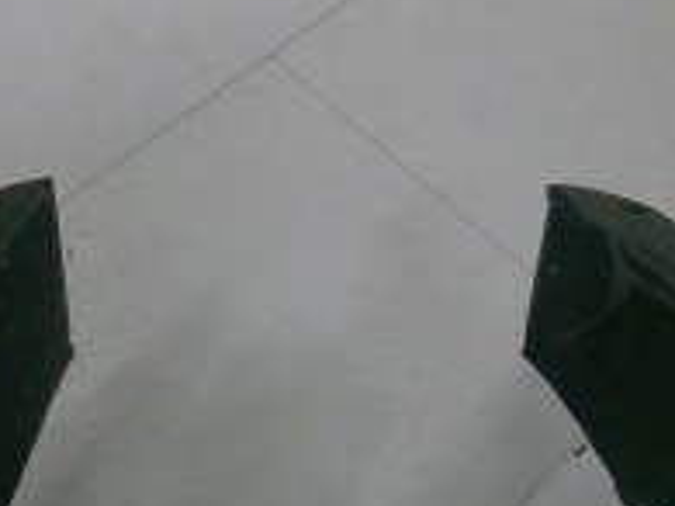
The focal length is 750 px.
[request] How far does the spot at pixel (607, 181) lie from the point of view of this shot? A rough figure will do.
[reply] Looks like 16 cm.
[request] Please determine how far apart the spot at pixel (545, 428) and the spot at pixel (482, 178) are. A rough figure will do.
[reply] That's roughly 5 cm.
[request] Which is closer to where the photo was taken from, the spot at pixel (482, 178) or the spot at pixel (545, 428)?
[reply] The spot at pixel (545, 428) is closer.
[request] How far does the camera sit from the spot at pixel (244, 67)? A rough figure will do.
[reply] 16 cm, roughly.
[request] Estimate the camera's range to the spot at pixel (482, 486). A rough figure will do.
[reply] I'd estimate 12 cm.
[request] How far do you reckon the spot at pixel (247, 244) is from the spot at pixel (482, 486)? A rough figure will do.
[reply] I get 6 cm.
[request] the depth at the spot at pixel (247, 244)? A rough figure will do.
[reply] The camera is 14 cm from the spot at pixel (247, 244).
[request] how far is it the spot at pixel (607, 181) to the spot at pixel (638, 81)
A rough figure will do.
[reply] Roughly 3 cm in a straight line.
